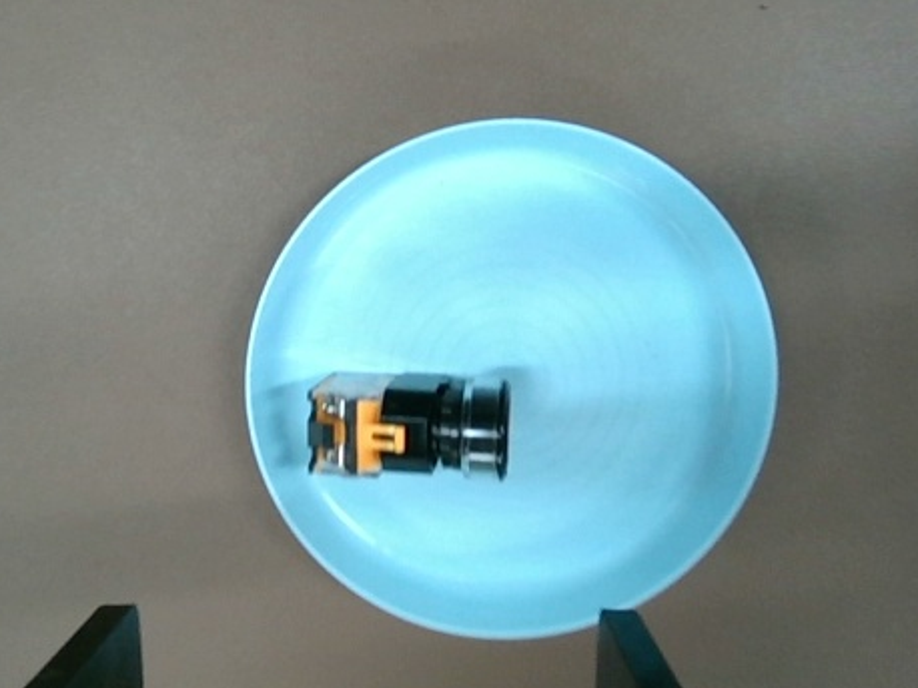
My fingers vs the blue plate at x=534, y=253: how far apart, left to right? A rough figure will do.
Answer:
The lateral shift required before the jaws line up with the blue plate is 0.05 m to the right.
How much approach distance remains between the fingertips and the blue plate? A rough figure will do.
Answer:
To be level with the blue plate, the gripper must still advance 0.12 m.
vertical distance from gripper axis to the blue plate (gripper frame)? A rough figure will do.
Answer:
In tool coordinates, the vertical delta from the gripper's pointing axis to the blue plate is 0.09 m up.
